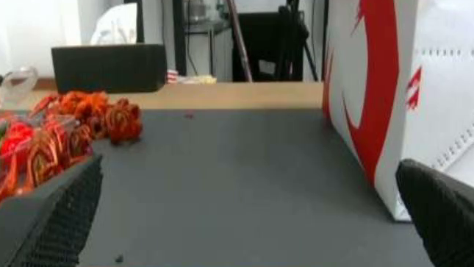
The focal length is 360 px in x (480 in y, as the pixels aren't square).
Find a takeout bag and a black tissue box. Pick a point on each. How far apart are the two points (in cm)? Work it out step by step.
Takeout bag: pixel (448, 34), depth ≈ 23.9 cm
Black tissue box: pixel (134, 68), depth ≈ 76.7 cm
Gap in the image plane ≈ 34.0 cm
Depth gap = 76.7 − 23.9 = 52.8 cm
Total distance = √(gap in the image plane² + depth gap²) = √(34.0² + 52.8²) = 62.8 cm
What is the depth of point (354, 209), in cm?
29.0
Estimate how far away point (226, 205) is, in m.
0.308
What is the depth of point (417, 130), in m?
0.253
